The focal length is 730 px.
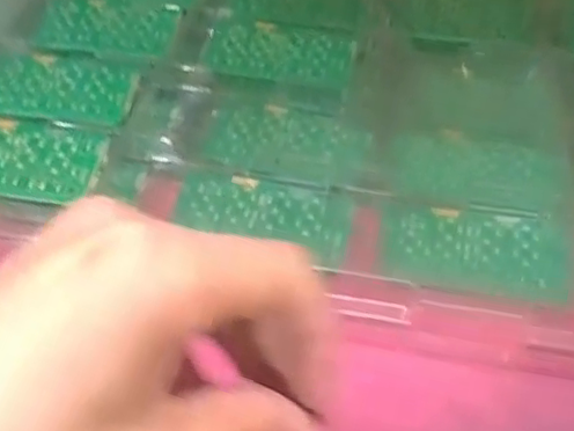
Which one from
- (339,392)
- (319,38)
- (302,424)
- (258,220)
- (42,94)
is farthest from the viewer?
(319,38)

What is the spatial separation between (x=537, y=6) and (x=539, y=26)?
2.6 cm

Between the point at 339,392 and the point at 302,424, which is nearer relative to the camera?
the point at 302,424

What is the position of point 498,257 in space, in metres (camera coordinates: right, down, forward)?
(0.106, 0.021, 0.368)

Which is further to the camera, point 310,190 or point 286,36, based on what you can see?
point 286,36

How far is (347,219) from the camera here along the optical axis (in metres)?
0.379

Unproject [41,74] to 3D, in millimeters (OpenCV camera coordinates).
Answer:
(-147, -84, 432)

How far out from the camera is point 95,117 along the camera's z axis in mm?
416

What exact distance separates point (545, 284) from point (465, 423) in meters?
0.088

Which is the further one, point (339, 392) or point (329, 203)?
point (329, 203)

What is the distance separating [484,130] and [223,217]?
0.168 m

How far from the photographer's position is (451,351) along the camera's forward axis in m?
0.327

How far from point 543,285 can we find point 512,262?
1.9cm

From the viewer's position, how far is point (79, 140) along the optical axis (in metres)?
0.387

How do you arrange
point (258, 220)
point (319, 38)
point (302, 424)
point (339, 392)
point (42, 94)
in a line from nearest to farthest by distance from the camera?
1. point (302, 424)
2. point (339, 392)
3. point (258, 220)
4. point (42, 94)
5. point (319, 38)

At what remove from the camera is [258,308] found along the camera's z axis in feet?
0.561

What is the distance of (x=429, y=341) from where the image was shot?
0.328 metres

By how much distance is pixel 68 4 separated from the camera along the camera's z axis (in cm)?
48.9

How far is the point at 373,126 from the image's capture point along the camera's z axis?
1.414 ft

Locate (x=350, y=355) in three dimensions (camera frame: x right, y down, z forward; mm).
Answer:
(27, 60, 314)

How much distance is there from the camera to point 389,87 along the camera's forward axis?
45.1cm

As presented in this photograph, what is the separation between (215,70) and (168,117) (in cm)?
5.3

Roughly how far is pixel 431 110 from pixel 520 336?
0.532ft
